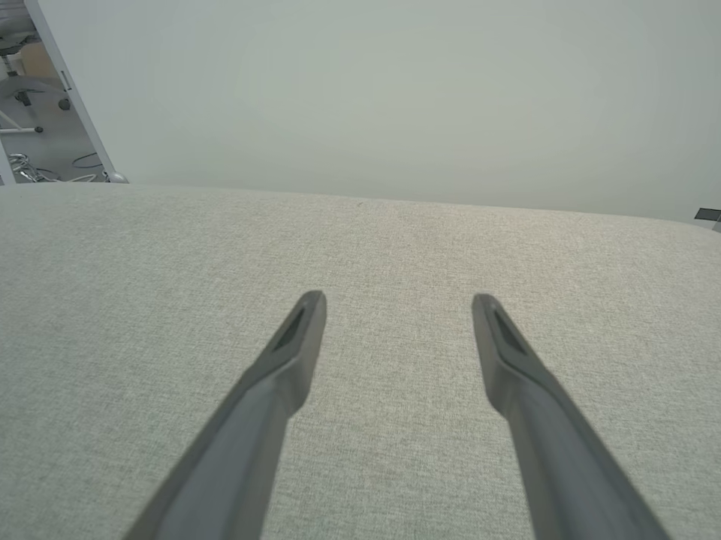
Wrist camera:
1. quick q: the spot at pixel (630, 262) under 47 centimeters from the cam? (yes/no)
yes
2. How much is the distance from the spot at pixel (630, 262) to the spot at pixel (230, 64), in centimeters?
65.3
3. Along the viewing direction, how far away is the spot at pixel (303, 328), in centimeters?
9.3
